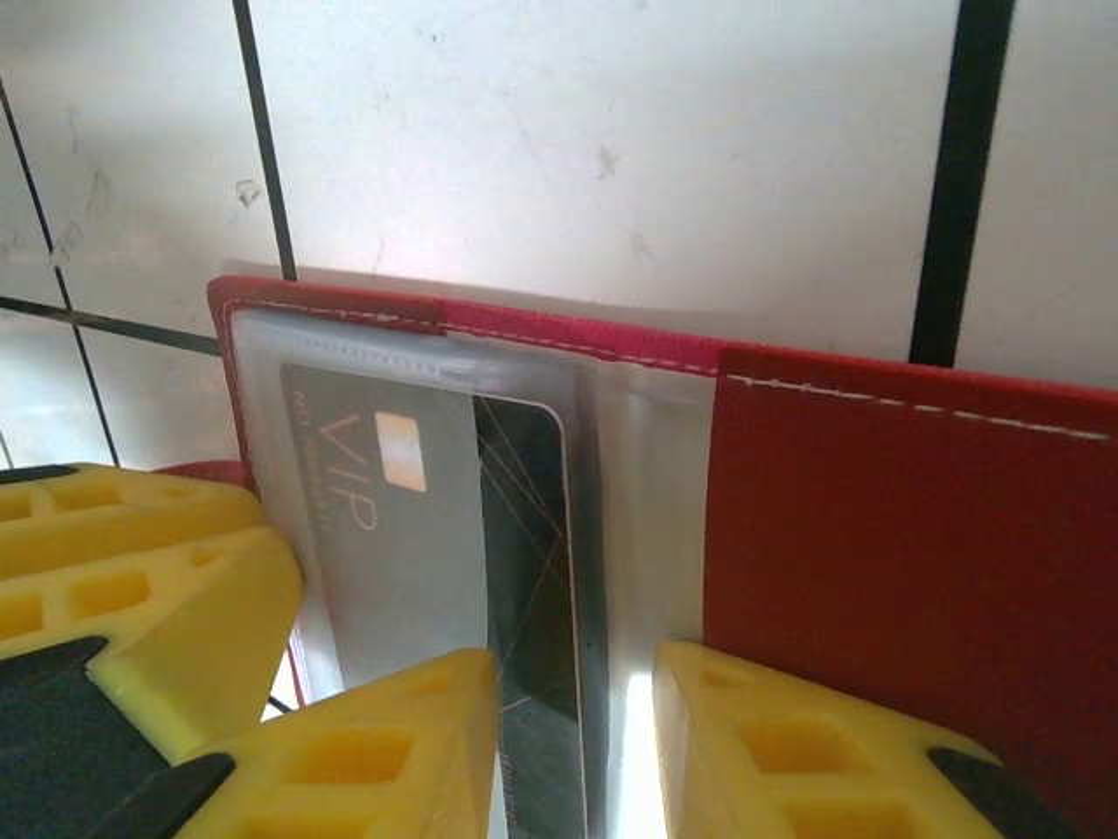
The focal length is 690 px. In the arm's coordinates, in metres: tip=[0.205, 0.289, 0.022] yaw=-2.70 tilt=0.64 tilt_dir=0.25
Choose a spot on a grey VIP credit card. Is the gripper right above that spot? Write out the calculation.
Grey VIP credit card: pixel (432, 488)
Going straight down, the gripper lands at: (577, 678)
Error right in the picture ≈ -0.025 m
Error up in the picture ≈ 0.023 m
Picture right, in the arm's axes = (cos(yaw), sin(yaw)) = (cos(-2.70), sin(-2.70)) = (-0.904, -0.427)
Picture up, in the arm's axes = (-sin(yaw), cos(yaw)) = (0.427, -0.904)
Move = error right * picture right + error up * picture up = -0.025 * (-0.904, -0.427) + 0.023 * (0.427, -0.904) = (0.032, -0.010) m
Goal = tip + move = (0.205, 0.289) + (0.032, -0.010) = (0.237, 0.279) m
Length of the move = sqrt(0.032^2 + (-0.010)^2) = 0.034 m
Lined up (within 0.02 m)? 0.034 >= 0.02, so no
